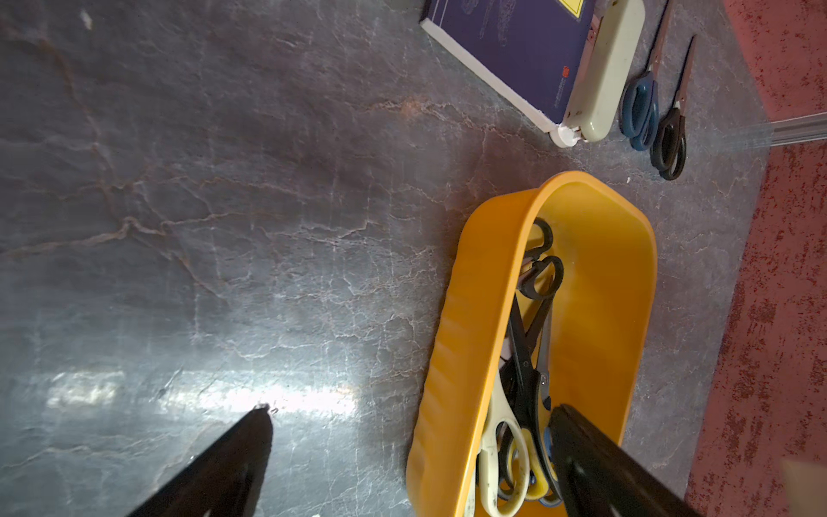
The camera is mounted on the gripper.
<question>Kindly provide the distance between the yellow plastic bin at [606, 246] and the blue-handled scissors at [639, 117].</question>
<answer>15.9 cm</answer>
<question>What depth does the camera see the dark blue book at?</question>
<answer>21.1 cm</answer>
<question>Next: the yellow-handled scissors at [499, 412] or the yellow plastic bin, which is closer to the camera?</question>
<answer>the yellow-handled scissors</answer>
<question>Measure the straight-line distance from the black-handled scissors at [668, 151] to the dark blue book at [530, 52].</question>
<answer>25.4 cm</answer>
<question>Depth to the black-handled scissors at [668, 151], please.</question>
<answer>34.1 cm</answer>
